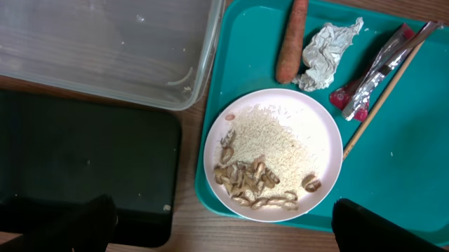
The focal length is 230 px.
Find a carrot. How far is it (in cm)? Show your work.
Position in the image: (289, 59)
Edge pixels: (284, 40), (302, 43)
Size in the image = √((302 - 284)² + (43 - 40)²) = 18 px
Physical size ≈ 2.1 cm
Distance from the camera = focal length × physical size / size in the image = 230 × 2.1 / 18 = 26.8 cm
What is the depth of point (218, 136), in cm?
31.0
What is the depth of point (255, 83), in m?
0.305
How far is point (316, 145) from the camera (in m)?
0.316
